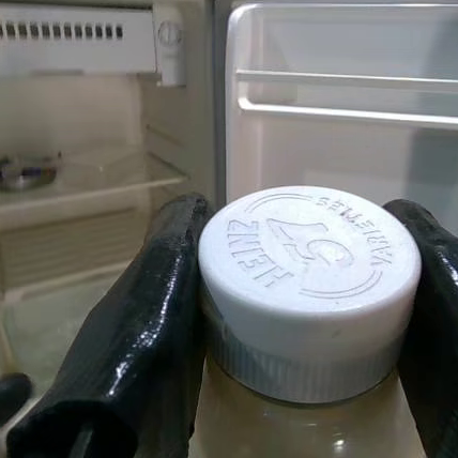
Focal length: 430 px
For the white lid at (311, 270), the width is 3.1 centimetres.
The white lid at (311, 270) appears at a camera distance of 6.6 centimetres.
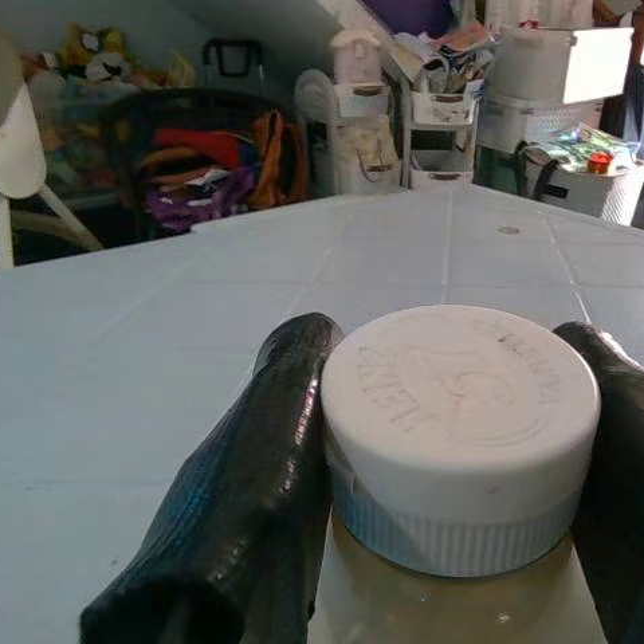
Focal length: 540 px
The white lid at (462, 409) appears at a camera distance of 6.7 centimetres.
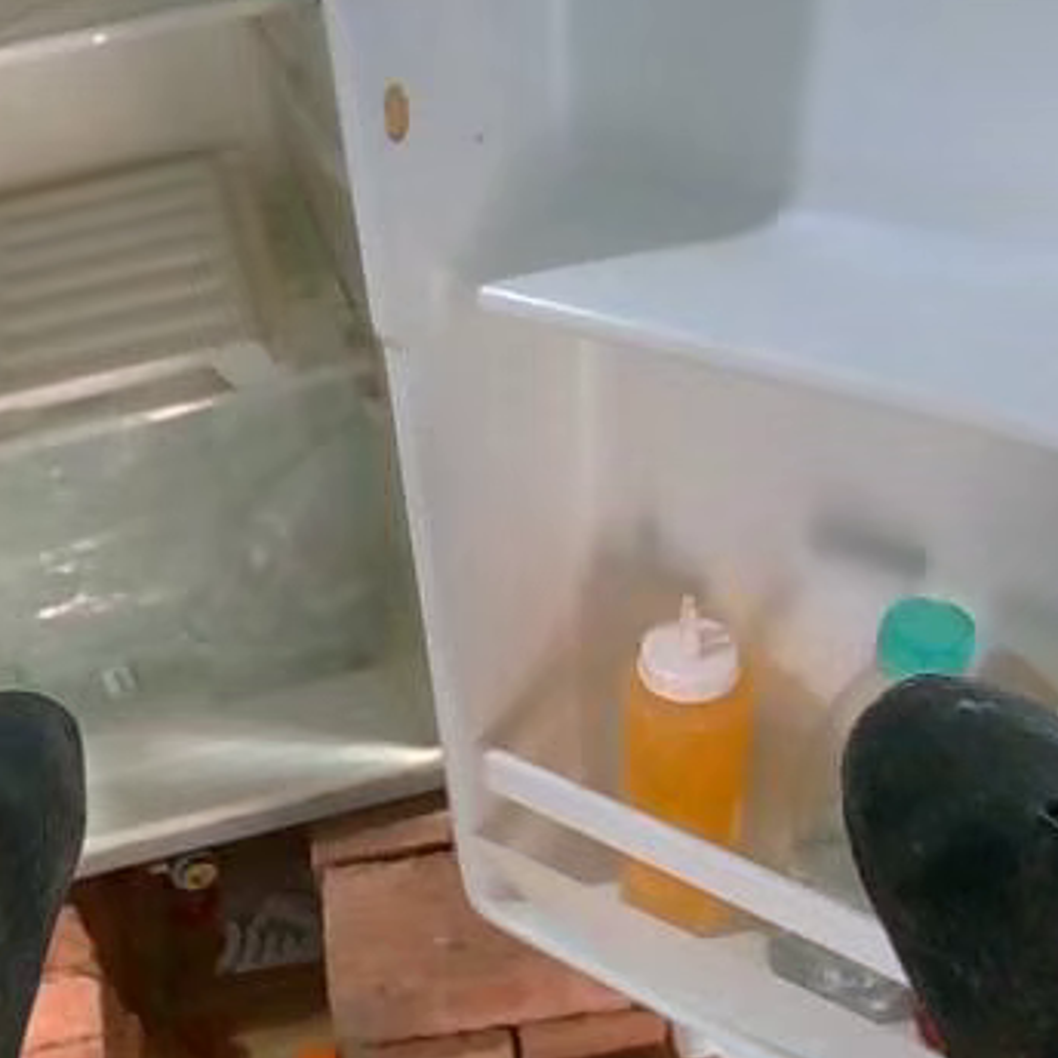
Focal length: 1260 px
The white screw lid at (687, 659) appears at a camera distance of 49.1 centimetres.
